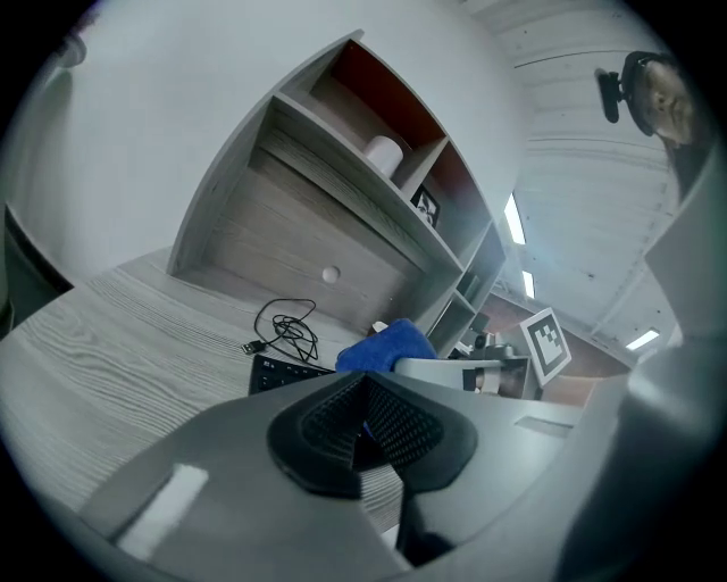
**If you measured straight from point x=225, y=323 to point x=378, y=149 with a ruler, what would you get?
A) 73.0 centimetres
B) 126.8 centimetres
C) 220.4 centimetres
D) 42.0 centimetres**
D

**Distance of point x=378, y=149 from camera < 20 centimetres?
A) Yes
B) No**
B

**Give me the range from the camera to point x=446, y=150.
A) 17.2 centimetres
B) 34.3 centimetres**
B

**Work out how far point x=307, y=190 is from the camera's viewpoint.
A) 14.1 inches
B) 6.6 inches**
A

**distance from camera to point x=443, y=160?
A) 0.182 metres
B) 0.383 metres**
B

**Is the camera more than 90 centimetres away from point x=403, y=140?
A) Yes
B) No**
B

